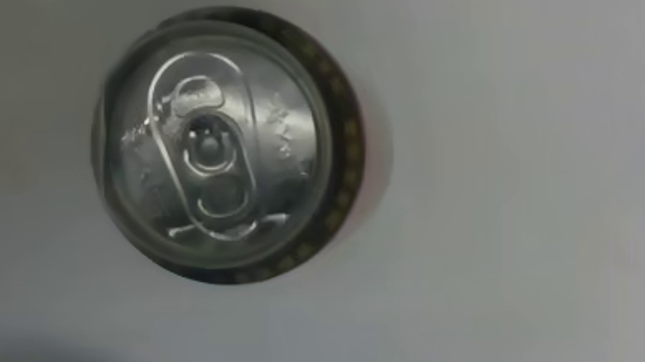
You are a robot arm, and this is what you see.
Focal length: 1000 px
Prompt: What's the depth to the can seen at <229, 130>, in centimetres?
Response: 22.0 centimetres

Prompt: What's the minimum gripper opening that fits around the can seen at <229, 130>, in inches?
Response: 2.4 inches

